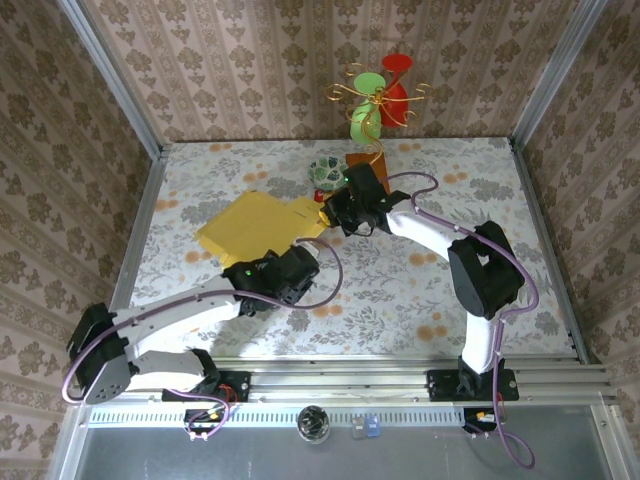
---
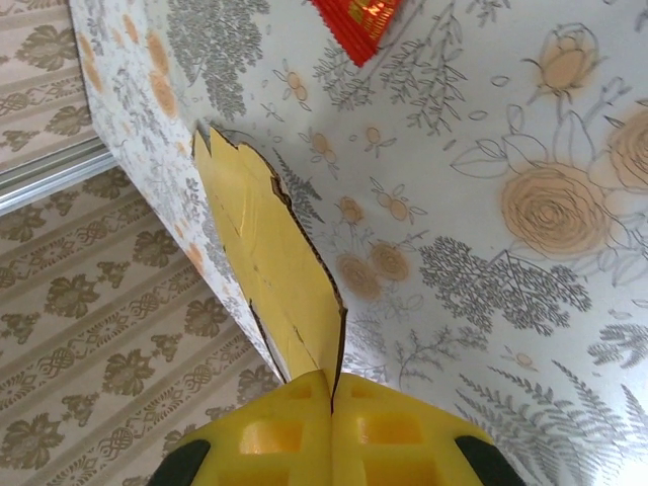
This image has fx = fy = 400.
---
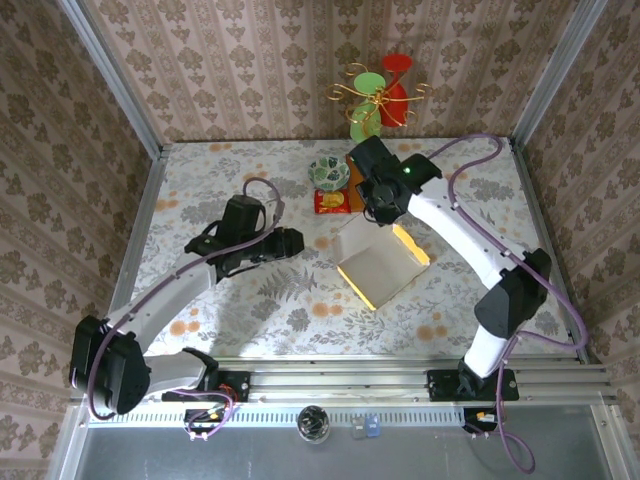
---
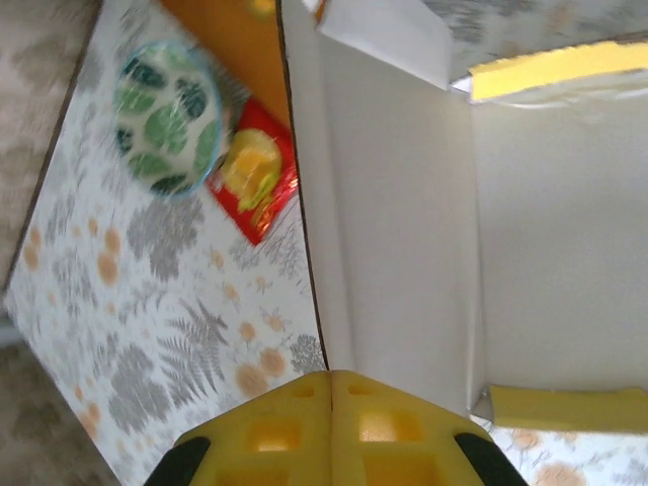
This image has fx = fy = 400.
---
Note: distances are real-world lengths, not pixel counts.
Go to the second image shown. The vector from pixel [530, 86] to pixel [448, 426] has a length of 5 inches.
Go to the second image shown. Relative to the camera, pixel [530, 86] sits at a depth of 5 inches.
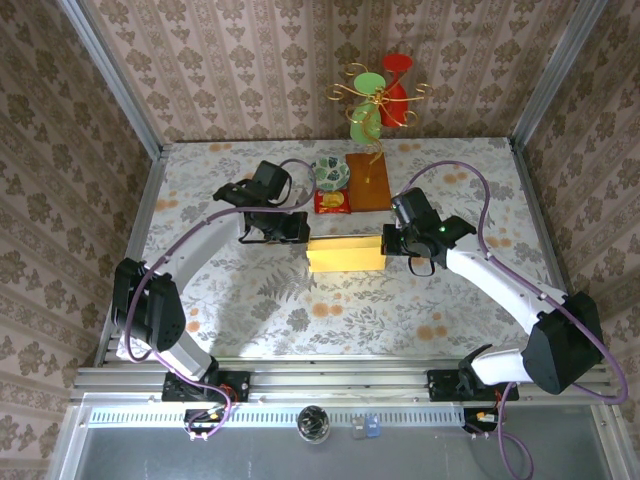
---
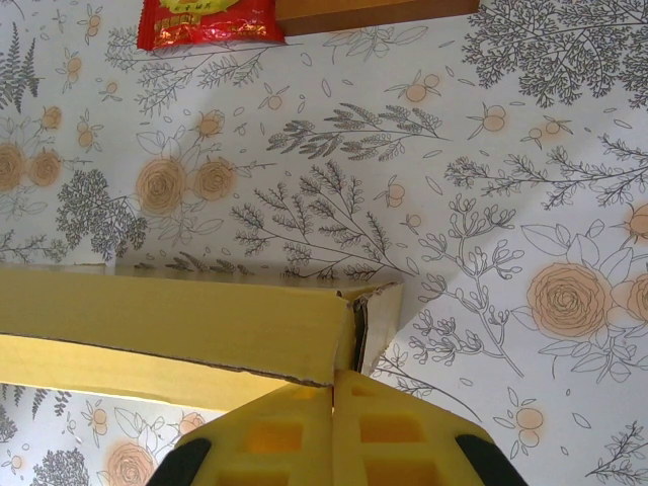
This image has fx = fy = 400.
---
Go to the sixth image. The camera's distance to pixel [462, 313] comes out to 9 inches.
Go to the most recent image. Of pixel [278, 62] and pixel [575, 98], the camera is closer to pixel [575, 98].
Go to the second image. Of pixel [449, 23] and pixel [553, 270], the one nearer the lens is pixel [449, 23].
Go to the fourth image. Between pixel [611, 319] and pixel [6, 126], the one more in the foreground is pixel [611, 319].
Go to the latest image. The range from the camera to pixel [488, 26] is 9 inches.
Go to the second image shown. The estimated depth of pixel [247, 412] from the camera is 3 inches.
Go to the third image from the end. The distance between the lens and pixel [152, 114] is 14 inches.
